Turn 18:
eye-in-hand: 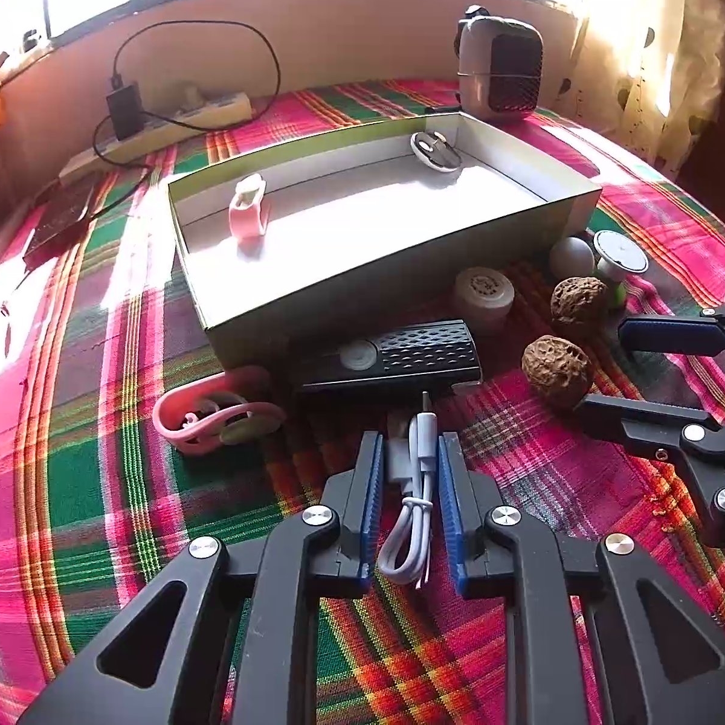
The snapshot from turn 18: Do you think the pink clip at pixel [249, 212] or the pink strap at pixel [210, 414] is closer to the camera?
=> The pink strap.
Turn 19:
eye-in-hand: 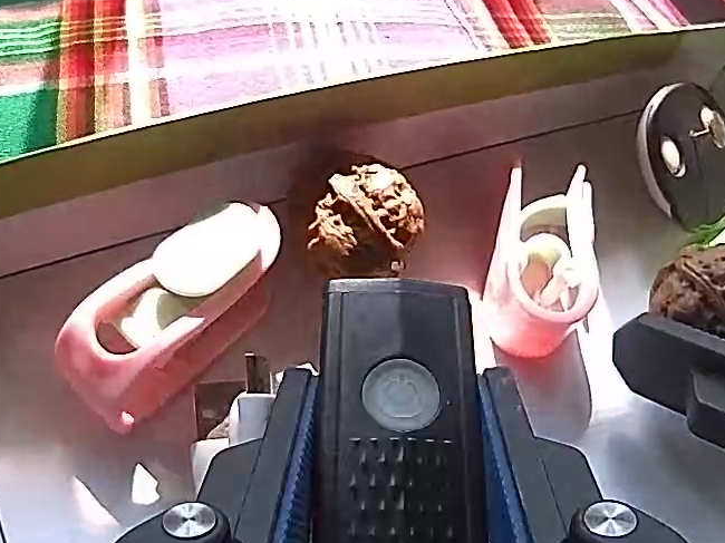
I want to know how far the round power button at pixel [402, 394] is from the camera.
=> 110 millimeters.
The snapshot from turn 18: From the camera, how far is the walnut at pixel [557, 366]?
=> 131 millimeters.
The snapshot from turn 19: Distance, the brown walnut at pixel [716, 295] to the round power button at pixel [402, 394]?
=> 68 millimeters.
